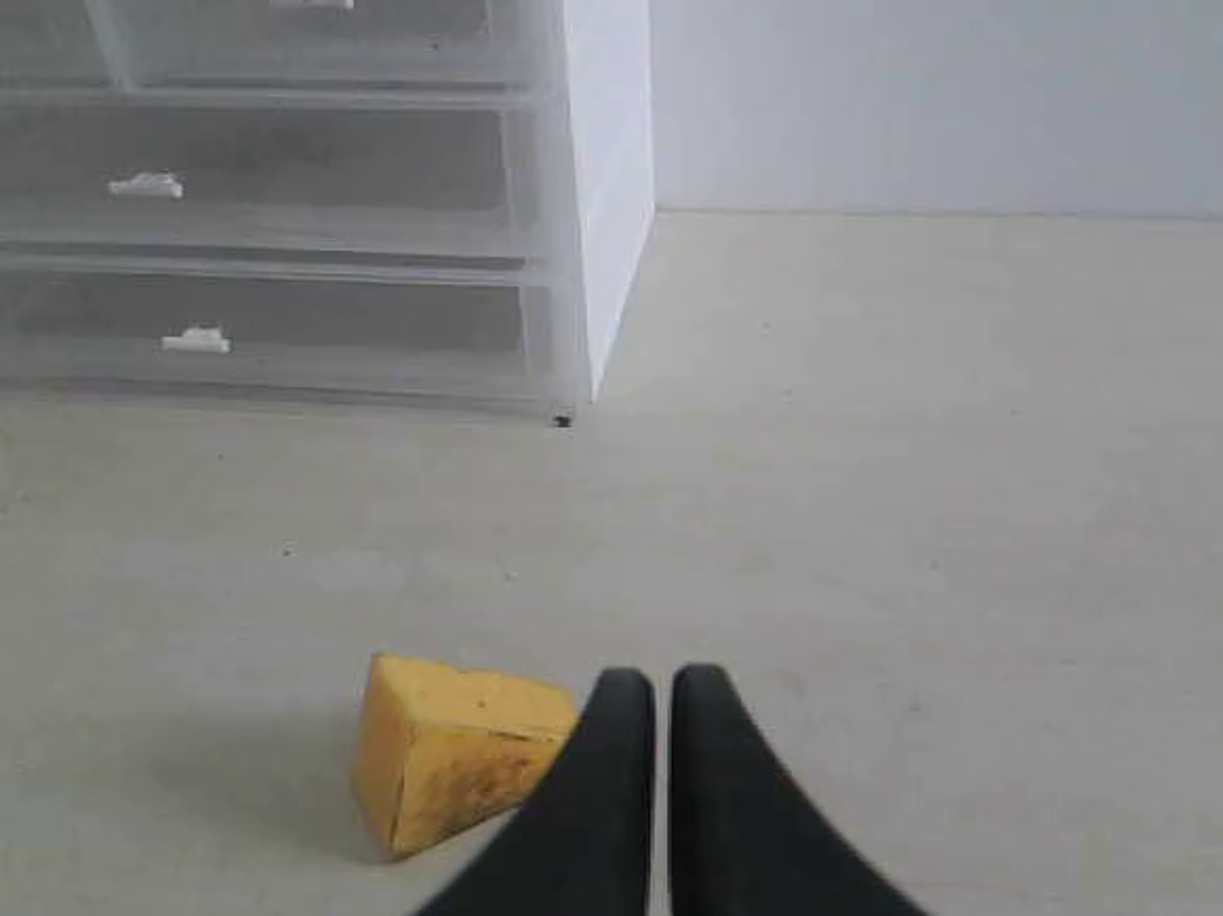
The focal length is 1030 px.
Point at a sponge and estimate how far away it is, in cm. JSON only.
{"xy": [453, 748], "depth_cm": 28.5}
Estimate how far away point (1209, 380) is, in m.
0.495
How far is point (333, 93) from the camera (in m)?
0.404
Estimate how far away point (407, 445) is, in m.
0.465
